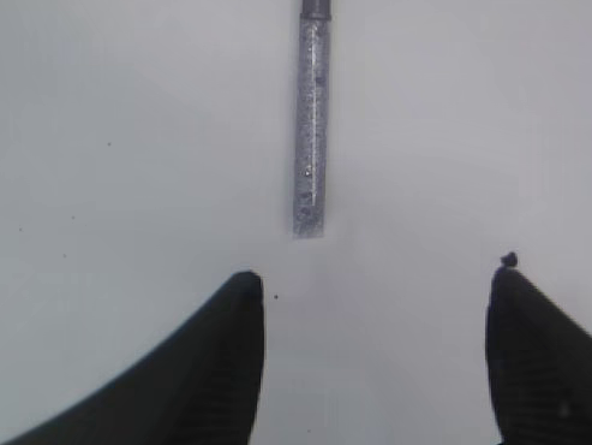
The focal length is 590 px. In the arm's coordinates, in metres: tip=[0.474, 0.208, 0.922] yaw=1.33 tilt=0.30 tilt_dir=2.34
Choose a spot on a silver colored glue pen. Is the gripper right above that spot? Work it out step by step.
Silver colored glue pen: pixel (315, 5)
Going straight down, the gripper lands at: (319, 198)
Gap right in the image ≈ -0.002 m
Gap up in the image ≈ 0.084 m
Image right, in the arm's axes = (cos(yaw), sin(yaw)) = (cos(1.33), sin(1.33)) = (0.238, 0.971)
Image up, in the arm's axes = (-sin(yaw), cos(yaw)) = (-0.971, 0.238)
Move = gap right · image right + gap up · image up = -0.002 · (0.238, 0.971) + 0.084 · (-0.971, 0.238) = (-0.082, 0.018) m
New position = tip + move = (0.474, 0.208) + (-0.082, 0.018) = (0.392, 0.226) m
Distance to move = √((-0.082)² + 0.018²) = 0.084 m
Lined up (within 0.02 m)? 0.084 ≥ 0.02, so no
